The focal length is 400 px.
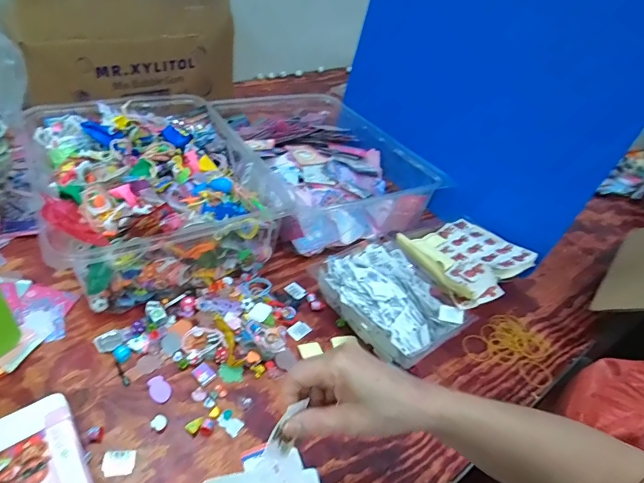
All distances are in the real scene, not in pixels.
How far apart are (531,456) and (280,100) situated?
87.4cm

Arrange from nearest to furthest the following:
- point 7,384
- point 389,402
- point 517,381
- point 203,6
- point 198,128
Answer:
point 389,402 < point 7,384 < point 517,381 < point 198,128 < point 203,6

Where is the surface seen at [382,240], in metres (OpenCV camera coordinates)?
(0.109, -0.003, 0.744)

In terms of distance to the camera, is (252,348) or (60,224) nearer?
(60,224)

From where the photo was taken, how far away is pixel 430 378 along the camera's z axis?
57.0cm

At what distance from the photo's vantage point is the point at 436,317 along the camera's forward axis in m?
0.617

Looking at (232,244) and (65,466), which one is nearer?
(65,466)

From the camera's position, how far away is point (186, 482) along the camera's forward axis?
0.406 meters

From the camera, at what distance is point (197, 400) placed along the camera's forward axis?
0.476 m

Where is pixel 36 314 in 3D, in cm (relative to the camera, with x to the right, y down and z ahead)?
(-40.0, 10.2, 51.6)

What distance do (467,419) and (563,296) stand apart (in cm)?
54.3

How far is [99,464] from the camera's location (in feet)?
1.329

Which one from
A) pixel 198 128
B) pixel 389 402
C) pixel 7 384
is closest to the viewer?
pixel 389 402

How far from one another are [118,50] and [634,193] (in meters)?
1.302

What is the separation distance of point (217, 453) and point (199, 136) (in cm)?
54.7

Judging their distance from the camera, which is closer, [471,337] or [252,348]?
[252,348]

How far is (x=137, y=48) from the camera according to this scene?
86.5 cm

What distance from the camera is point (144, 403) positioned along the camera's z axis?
45.9 centimetres

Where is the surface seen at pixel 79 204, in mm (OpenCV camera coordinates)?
(-325, -49, 501)

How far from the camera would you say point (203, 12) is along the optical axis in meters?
0.926

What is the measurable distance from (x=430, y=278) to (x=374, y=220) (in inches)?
7.87

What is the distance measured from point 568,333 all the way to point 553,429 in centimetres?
39.2

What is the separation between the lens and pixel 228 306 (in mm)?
581
